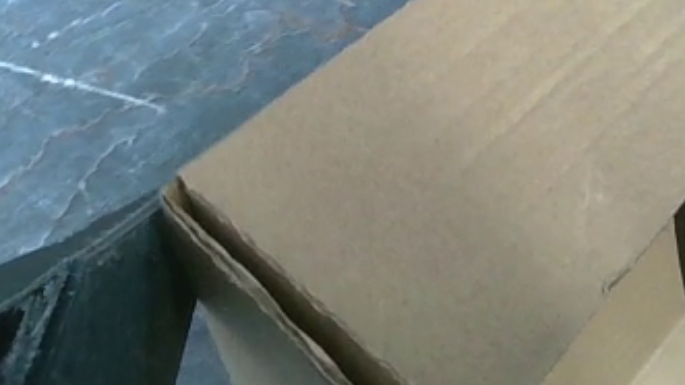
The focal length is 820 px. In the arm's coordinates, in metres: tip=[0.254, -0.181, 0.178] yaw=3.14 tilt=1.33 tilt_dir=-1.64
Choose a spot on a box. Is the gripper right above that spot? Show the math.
Box: pixel (427, 245)
Where the gripper would land: (441, 184)
Offset right in the image: about -0.009 m
Offset up in the image: about -0.018 m
Image right, in the arm's axes = (cos(yaw), sin(yaw)) = (cos(3.14), sin(3.14)) = (-1.000, 0.002)
Image up, in the arm's axes = (-sin(yaw), cos(yaw)) = (-0.002, -1.000)
Move = offset right * image right + offset up * image up = -0.009 * (-1.000, 0.002) + (-0.018) * (-0.002, -1.000) = (0.009, 0.018) m
New position = tip + move = (0.254, -0.181) + (0.009, 0.018) = (0.263, -0.163) m
Distance to move = sqrt(0.009^2 + 0.018^2) = 0.02012 m
Lined up (within 0.02 m)? 0.02012 >= 0.02, so no
